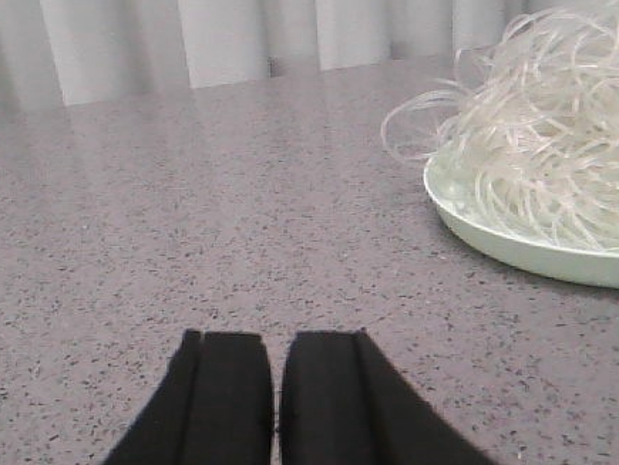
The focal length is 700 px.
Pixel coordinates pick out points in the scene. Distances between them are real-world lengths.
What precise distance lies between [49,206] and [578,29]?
0.320 metres

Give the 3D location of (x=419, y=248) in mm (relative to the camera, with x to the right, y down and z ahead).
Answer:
(51, 7, 328)

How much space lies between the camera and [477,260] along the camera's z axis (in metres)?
0.312

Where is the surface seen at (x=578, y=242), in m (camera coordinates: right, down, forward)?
(0.108, 0.004, 0.288)

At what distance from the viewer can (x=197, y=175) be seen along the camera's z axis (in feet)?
1.498

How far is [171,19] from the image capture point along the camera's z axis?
2.276ft

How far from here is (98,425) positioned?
0.241 m

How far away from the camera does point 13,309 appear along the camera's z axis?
0.324 meters

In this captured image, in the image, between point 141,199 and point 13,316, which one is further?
point 141,199

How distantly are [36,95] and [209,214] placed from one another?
425 mm

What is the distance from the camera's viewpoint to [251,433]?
0.087 m

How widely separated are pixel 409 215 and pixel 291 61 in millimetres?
407

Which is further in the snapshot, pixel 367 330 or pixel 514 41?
pixel 514 41

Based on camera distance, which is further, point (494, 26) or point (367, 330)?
point (494, 26)

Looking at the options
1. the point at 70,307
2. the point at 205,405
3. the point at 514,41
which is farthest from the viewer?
the point at 514,41

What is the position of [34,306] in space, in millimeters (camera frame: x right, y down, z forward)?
(-128, 35, 323)

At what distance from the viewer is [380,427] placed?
8.6 centimetres

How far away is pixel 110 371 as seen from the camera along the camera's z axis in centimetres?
26.9

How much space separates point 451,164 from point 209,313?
0.141m

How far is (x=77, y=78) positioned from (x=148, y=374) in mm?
496

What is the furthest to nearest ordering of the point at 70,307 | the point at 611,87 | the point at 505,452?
the point at 70,307 > the point at 611,87 > the point at 505,452

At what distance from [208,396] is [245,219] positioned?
0.292 m

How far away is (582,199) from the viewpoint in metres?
0.291
